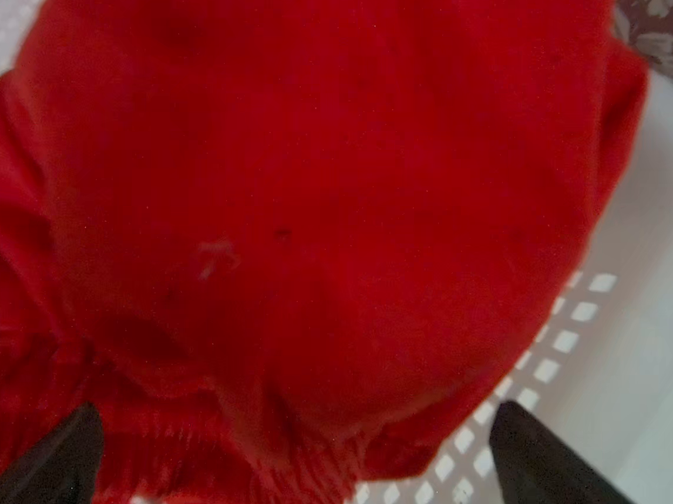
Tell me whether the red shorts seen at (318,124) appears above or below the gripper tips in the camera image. Above
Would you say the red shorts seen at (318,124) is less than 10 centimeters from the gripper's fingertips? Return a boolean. True
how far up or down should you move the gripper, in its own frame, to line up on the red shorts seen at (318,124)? 5.4 centimeters up
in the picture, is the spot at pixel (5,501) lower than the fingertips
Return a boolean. True
